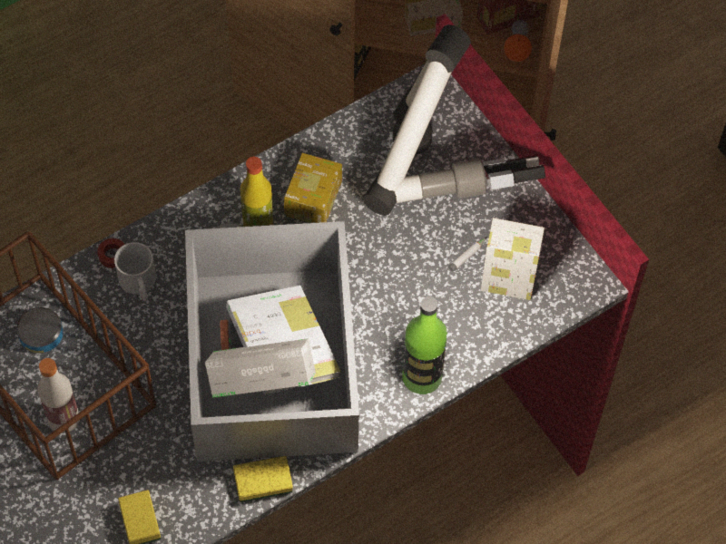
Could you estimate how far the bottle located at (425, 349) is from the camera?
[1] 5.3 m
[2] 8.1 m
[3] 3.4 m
[3] 3.4 m
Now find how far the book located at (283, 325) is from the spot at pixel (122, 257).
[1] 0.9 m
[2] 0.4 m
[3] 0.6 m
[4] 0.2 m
[2] 0.4 m
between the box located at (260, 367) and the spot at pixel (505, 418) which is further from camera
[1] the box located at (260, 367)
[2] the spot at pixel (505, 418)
[2] the spot at pixel (505, 418)
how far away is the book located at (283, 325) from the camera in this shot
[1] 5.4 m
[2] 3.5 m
[2] 3.5 m
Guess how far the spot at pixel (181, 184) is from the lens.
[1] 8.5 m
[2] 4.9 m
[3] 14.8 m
[2] 4.9 m
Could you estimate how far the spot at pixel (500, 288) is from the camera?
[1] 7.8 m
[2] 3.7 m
[2] 3.7 m
